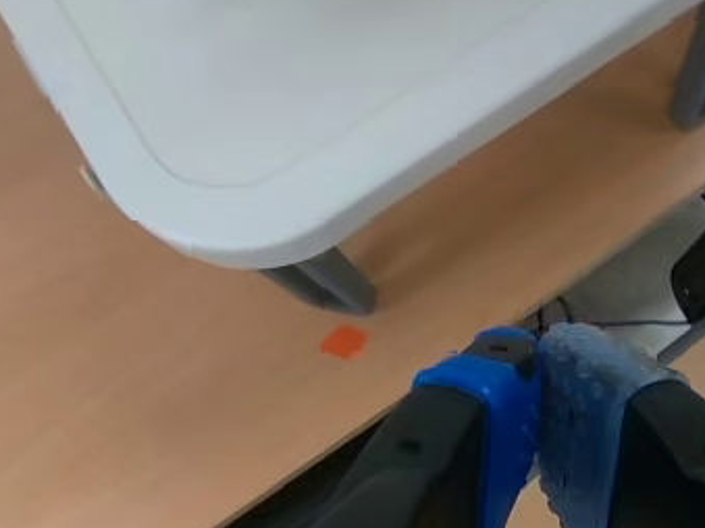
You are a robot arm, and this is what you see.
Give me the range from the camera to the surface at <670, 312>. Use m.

1.022 metres

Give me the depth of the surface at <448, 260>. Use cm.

50.8 centimetres

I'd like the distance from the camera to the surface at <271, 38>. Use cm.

30.9 centimetres

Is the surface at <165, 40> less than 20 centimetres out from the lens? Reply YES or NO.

NO

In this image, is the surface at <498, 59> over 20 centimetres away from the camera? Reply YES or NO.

YES

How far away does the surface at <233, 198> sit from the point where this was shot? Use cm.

29.7 centimetres

